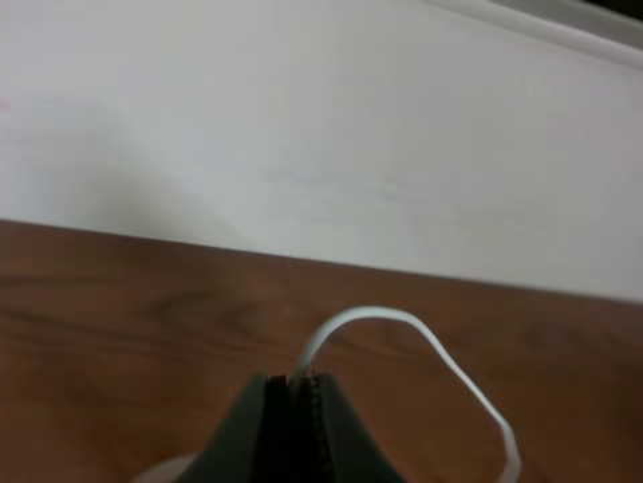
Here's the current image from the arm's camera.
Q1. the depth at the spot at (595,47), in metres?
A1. 0.423

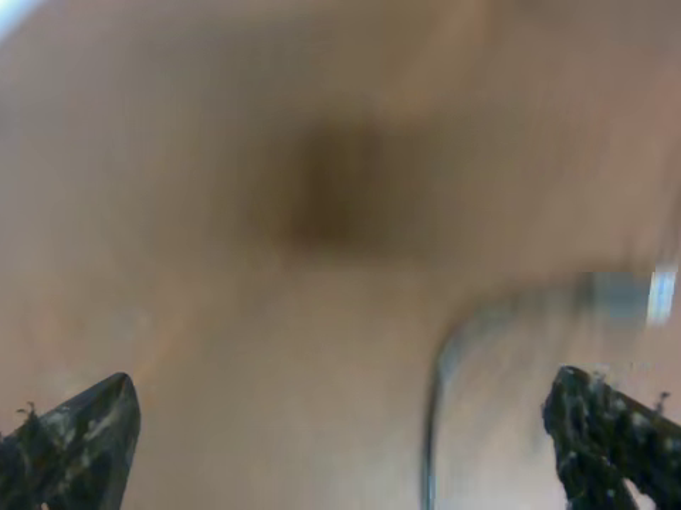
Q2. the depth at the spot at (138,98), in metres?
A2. 0.321

